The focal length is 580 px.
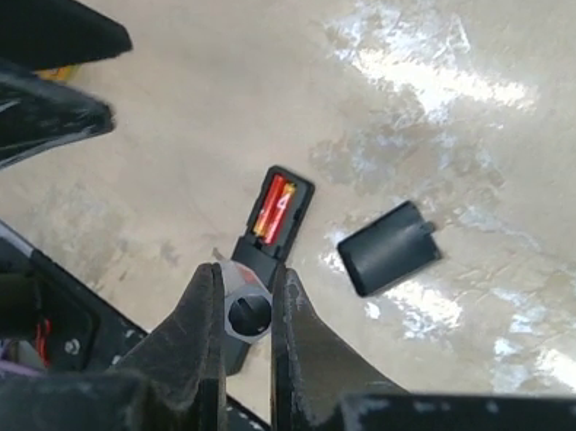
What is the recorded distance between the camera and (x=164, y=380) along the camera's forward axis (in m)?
0.077

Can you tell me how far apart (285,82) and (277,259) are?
12.3 cm

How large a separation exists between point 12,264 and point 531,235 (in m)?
0.496

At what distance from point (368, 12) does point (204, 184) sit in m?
0.172

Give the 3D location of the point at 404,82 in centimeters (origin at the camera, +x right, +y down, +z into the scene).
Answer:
(7.0, -8.0, 34.7)

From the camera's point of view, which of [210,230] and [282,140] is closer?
[282,140]

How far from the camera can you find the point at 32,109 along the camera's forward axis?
22.1cm

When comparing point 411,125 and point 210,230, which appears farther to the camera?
point 210,230

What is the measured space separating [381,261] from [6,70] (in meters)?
0.225

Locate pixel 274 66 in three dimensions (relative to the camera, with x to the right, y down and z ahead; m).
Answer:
(-0.010, -0.105, 0.404)

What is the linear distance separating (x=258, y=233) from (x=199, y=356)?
303 millimetres

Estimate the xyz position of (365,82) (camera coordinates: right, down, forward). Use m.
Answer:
(0.048, -0.084, 0.363)

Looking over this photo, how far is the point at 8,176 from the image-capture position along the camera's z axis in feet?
2.002

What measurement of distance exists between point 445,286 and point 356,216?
69 millimetres

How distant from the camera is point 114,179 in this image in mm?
503

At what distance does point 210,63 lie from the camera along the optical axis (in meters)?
0.440

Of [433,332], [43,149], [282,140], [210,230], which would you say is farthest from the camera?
[210,230]

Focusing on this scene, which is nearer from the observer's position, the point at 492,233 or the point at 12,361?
the point at 492,233

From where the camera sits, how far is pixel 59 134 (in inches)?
9.13

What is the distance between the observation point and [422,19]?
1.122ft

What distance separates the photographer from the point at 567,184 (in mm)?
294

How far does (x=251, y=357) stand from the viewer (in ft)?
1.331

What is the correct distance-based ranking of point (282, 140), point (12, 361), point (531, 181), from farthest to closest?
point (12, 361), point (282, 140), point (531, 181)
